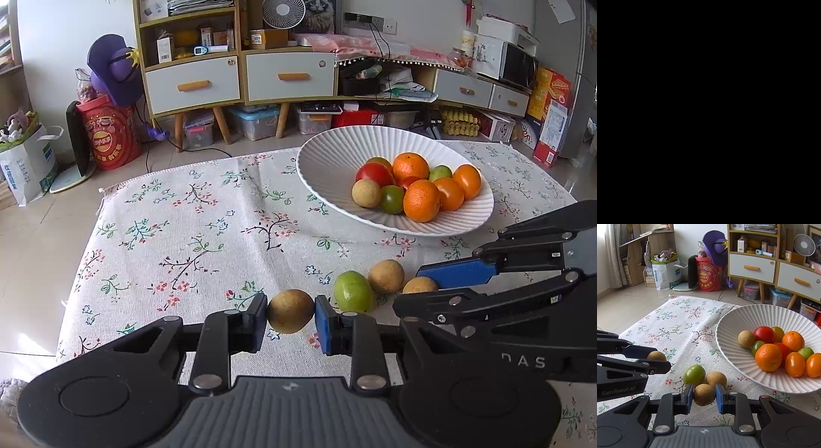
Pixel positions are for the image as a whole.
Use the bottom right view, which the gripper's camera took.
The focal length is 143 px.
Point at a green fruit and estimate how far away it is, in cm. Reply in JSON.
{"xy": [694, 374], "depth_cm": 18.5}
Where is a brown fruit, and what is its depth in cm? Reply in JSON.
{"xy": [716, 379], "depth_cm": 17.8}
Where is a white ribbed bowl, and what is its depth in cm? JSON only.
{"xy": [745, 315], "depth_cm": 25.8}
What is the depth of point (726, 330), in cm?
22.5
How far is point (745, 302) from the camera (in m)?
1.062
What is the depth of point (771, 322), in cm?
25.5
